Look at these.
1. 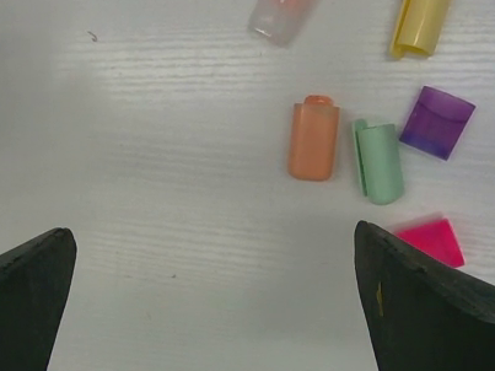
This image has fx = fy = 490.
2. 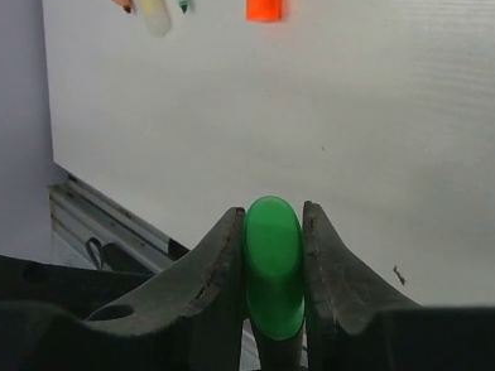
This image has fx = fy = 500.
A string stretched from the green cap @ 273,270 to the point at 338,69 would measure 203 mm.
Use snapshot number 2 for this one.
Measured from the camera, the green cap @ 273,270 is 127 mm away.
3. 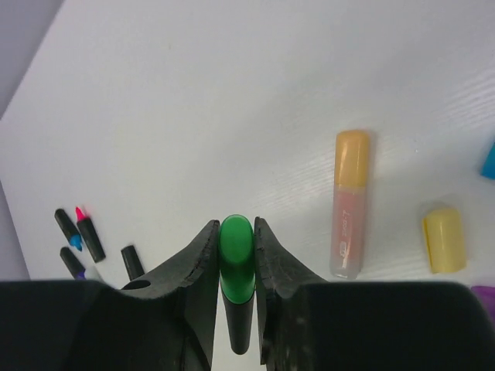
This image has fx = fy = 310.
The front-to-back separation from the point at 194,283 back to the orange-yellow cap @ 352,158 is 142 mm.
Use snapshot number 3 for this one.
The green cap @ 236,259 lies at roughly 125 mm from the camera.
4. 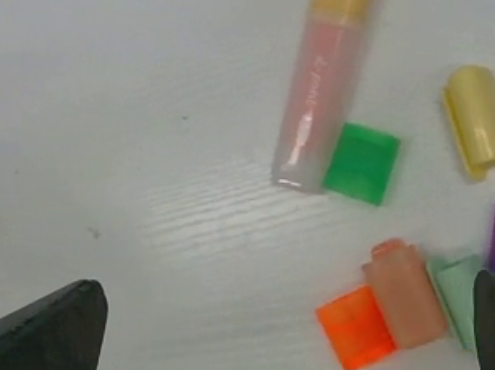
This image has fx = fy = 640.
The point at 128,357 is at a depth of 309 mm.
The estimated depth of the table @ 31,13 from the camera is 335 mm.
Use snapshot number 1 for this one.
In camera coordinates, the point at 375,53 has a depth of 254 mm.
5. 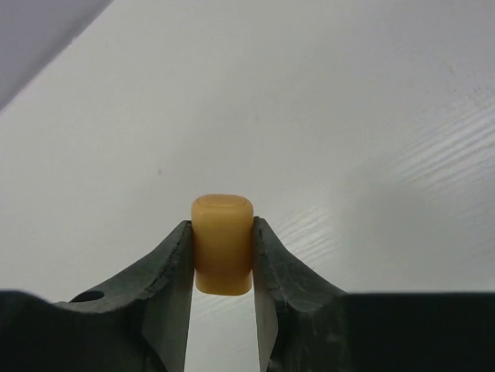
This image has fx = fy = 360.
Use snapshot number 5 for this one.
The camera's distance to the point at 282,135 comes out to 296 mm.
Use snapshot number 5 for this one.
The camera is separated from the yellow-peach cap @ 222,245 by 130 mm.
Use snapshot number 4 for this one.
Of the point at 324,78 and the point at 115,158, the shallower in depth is the point at 324,78.
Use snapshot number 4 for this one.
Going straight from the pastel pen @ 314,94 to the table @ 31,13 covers 158 mm.
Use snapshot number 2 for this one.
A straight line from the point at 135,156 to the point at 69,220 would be 231 mm long.
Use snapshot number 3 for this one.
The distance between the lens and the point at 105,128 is 433 mm.
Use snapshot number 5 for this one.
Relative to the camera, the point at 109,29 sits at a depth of 376 mm.
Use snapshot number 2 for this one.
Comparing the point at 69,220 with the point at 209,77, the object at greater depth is the point at 69,220.
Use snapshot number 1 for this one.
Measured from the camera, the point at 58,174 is 302 mm away.
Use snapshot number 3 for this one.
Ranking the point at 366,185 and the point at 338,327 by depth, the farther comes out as the point at 366,185.
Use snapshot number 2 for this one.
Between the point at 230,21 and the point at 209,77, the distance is 53 mm.
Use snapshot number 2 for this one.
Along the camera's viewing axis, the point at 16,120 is 700 mm out.
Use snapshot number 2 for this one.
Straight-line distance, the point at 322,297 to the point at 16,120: 708 mm.
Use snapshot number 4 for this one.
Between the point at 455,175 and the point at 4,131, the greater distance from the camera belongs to the point at 4,131.
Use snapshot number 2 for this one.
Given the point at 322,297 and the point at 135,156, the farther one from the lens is the point at 135,156.
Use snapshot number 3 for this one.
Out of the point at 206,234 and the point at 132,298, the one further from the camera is the point at 206,234.
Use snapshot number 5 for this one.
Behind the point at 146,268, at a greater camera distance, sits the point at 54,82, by 313 mm.
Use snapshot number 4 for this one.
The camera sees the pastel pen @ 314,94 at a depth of 271 mm.
